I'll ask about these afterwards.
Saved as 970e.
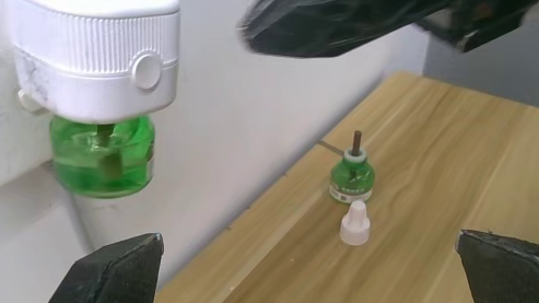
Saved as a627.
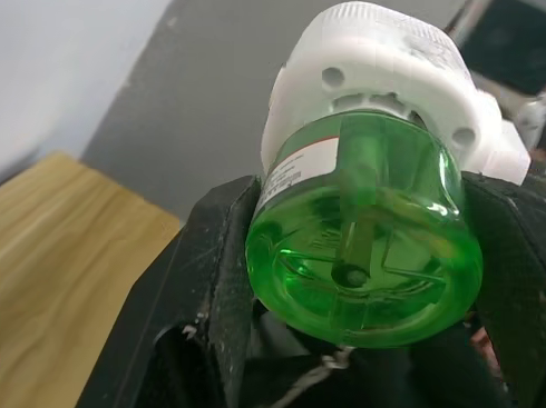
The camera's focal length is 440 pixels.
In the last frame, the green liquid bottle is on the right.
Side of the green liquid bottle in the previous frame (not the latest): left.
